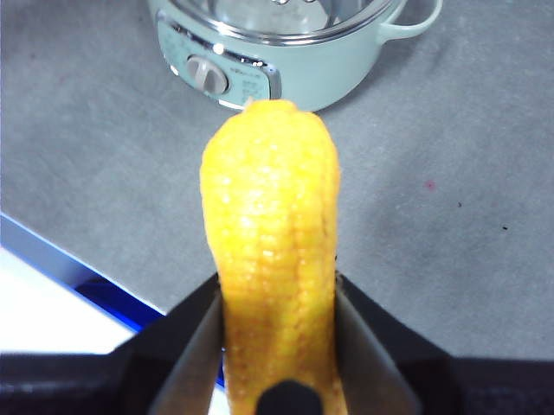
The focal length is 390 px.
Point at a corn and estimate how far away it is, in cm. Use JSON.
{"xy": [270, 252], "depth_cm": 9.9}
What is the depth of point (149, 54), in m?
0.438
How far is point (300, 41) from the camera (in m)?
0.302
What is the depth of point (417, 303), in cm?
39.2
